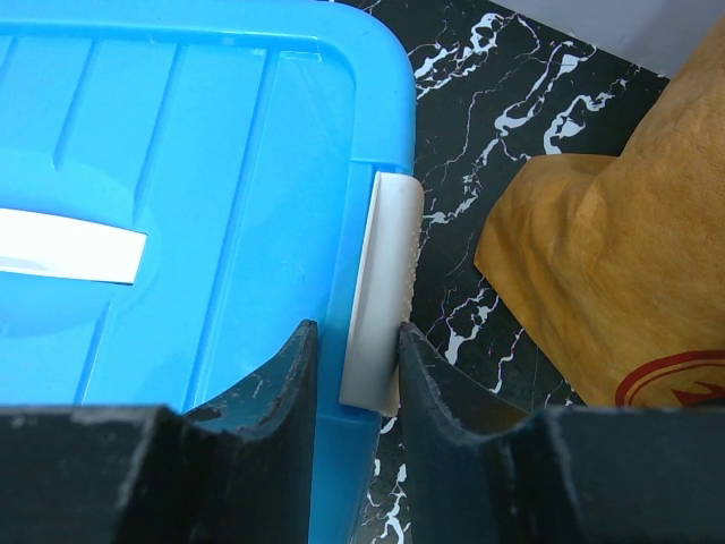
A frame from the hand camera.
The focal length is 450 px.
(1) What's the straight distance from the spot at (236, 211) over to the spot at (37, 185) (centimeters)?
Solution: Looks like 8.9 centimeters.
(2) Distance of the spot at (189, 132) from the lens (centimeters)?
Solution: It's 18.1 centimeters away.
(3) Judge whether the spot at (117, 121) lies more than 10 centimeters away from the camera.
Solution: Yes
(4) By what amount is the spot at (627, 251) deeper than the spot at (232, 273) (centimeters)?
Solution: The gap is 2.7 centimeters.
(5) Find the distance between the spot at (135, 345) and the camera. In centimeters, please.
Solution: Close to 16.5 centimeters.
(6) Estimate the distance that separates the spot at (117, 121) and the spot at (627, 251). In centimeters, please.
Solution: Best guess: 22.7 centimeters.
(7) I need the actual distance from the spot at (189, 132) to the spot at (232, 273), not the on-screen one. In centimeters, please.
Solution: Approximately 6.4 centimeters.
